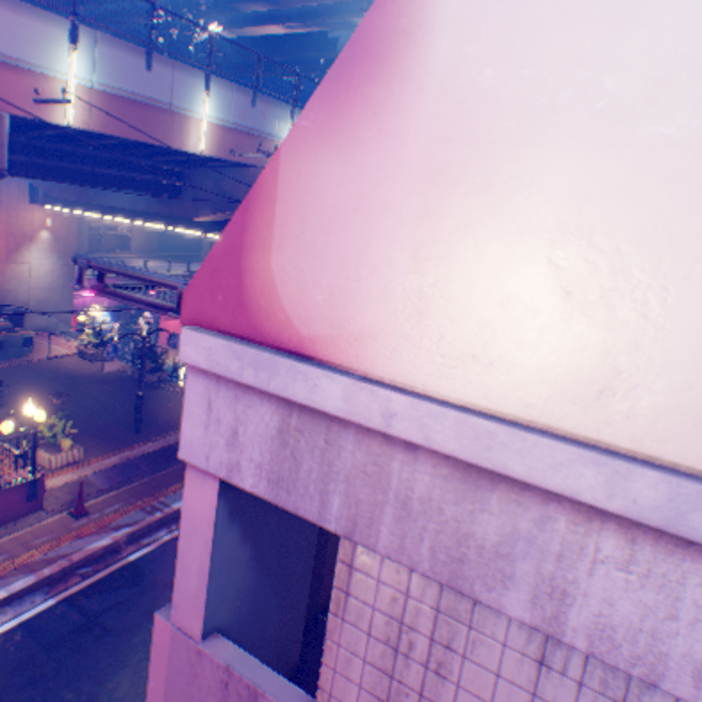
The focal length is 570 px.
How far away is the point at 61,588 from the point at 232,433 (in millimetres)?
10869

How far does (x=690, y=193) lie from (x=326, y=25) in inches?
2005

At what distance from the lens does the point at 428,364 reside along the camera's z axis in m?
2.46

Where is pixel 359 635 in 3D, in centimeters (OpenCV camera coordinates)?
(2, 131, 281)

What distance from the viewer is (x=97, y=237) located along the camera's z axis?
64.3 m

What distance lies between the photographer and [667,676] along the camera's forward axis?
2.21m

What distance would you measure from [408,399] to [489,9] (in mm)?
1536

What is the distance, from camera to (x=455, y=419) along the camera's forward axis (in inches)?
92.1

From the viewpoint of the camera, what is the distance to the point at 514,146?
2.17m

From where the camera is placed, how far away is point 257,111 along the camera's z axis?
19877mm

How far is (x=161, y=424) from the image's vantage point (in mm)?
19035

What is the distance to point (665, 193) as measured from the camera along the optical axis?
1990mm

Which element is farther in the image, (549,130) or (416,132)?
(416,132)

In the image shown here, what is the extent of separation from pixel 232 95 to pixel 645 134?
1909 centimetres

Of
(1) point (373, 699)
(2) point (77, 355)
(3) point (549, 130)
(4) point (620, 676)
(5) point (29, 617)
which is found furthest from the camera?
(2) point (77, 355)

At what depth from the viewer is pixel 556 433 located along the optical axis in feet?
7.41

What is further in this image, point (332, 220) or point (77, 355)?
point (77, 355)

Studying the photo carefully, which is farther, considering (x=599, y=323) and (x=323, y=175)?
(x=323, y=175)

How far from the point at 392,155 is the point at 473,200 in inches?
15.6

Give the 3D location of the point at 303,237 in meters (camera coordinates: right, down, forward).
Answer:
(-0.23, -0.54, 2.64)

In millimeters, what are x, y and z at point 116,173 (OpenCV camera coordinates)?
(-8257, -6263, 18707)

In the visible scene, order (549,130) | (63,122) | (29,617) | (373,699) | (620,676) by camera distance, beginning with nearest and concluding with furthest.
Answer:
(549,130), (620,676), (373,699), (29,617), (63,122)

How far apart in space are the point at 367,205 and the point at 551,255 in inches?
30.3
